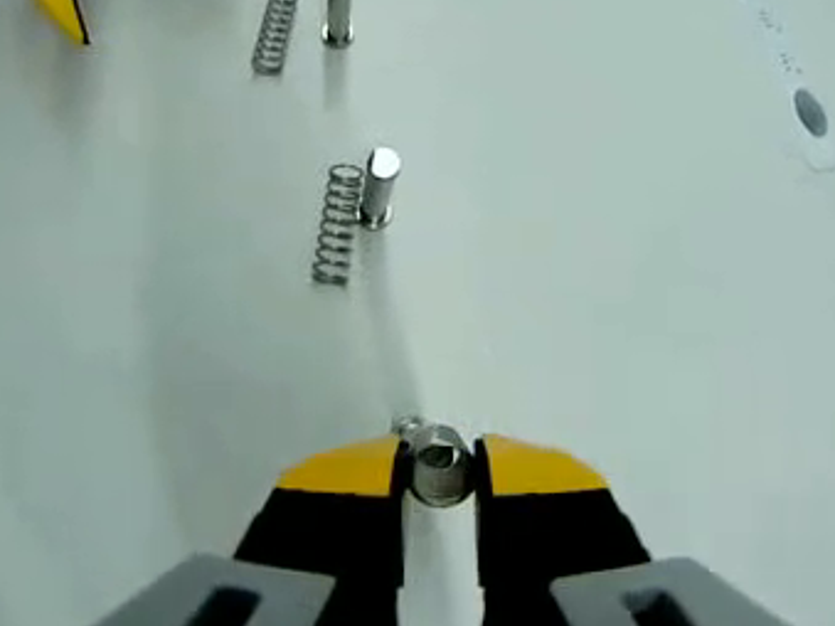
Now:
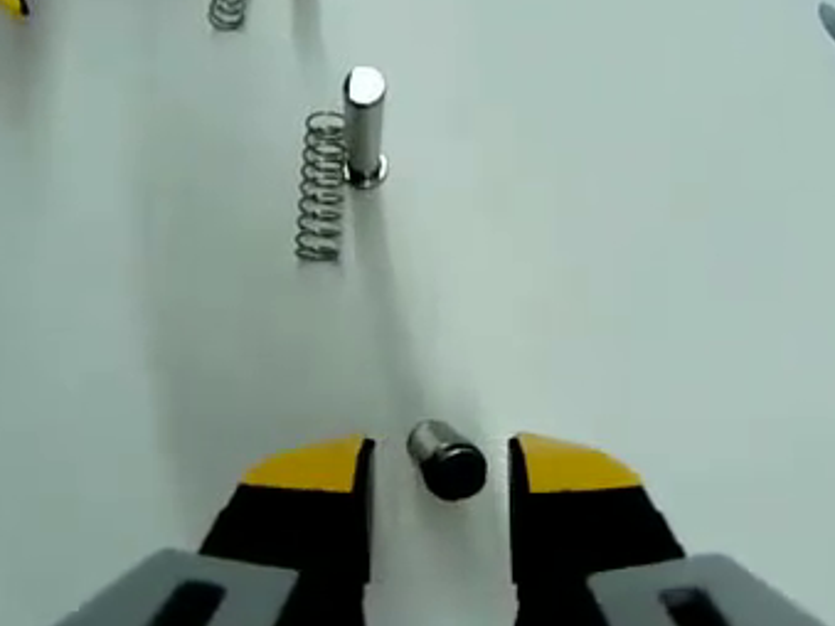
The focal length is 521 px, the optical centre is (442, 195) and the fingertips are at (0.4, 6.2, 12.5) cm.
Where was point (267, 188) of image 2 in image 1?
[289, 222]
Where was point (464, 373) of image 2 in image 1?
[446, 387]
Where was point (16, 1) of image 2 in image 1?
[78, 31]
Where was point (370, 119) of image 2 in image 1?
[384, 187]
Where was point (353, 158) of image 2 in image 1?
[365, 205]
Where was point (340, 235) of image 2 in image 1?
[350, 266]
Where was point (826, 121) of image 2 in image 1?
[782, 202]
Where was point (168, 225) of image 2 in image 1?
[203, 243]
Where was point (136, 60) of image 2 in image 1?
[178, 91]
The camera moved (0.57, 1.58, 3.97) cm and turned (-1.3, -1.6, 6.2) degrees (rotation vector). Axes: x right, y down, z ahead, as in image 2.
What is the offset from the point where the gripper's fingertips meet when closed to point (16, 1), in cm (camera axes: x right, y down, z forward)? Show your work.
In image 1: (78, 31)
Lens distortion: too large to triangulate
Estimated depth ≈ 14.9 cm
Right of the camera ≈ -17.6 cm
Down from the camera ≈ -8.0 cm
Offset = (right, down, depth) - fingertips = (-17.6, -8.0, 14.9) - (0.4, 6.2, 12.5) = (-18.0, -14.2, 2.4) cm
Between the fingers? no
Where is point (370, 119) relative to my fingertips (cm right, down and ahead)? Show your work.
In image 1: (384, 187)
Lens distortion: small
With the camera's turn undone = (384, 187) rotated by (1.3, 1.6, -6.2) degrees = (397, 181)
Disparity in y = 181 - 119 = 62 px
Pixels from centre = 181 - 195 = -14 px
Depth = (focal length * move down - pixels from centre * move ahead) / disparity = (521 * 1.58 - (-14) * 3.97) / 62 = (823.18 - (-55.58)) / 62 = 878.76 / 62 = 14.2 cm
Right of the camera = (x - centre x) * depth / focal length = (370 - 442) * 14.2 / 521 = -2.0 cm
Down from the camera = (y - centre y) * depth / focal length = (119 - 195) * 14.2 / 521 = -2.1 cm
Offset = (right, down, depth) - fingertips = (-2.0, -2.1, 14.2) - (0.4, 6.2, 12.5) = (-2.4, -8.3, 1.7) cm
Between the fingers? no
